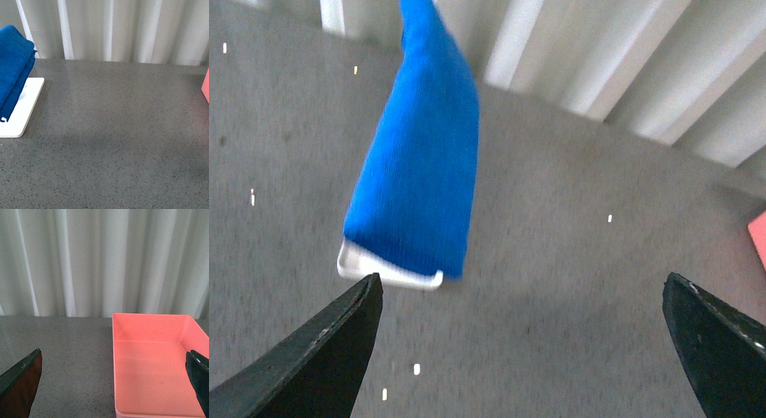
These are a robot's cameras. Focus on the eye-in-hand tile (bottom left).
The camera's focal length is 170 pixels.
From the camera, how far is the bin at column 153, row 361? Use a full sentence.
The range from the camera to the bin at column 153, row 361 is 50.1 cm.
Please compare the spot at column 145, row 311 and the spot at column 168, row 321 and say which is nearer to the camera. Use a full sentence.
Looking at the spot at column 145, row 311 and the spot at column 168, row 321, what sits nearer the lens is the spot at column 168, row 321.
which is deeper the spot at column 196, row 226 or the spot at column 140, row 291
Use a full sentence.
Of the spot at column 196, row 226 and the spot at column 140, row 291, the camera is farther from the spot at column 140, row 291.
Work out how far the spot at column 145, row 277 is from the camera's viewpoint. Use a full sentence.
Relative to the camera, the spot at column 145, row 277 sits at a depth of 66.6 cm.
